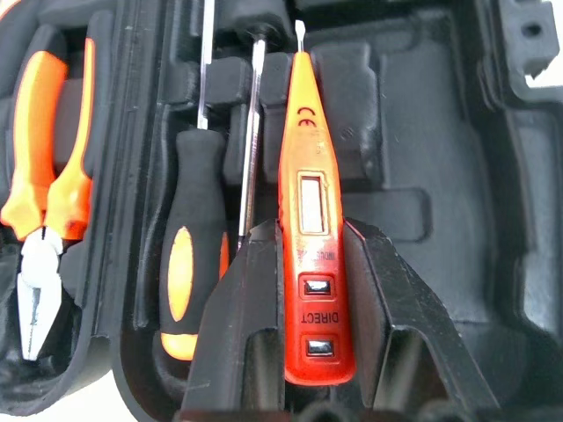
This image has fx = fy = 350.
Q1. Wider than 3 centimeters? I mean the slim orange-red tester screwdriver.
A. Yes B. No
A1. B

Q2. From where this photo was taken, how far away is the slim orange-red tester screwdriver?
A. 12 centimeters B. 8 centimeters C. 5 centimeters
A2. B

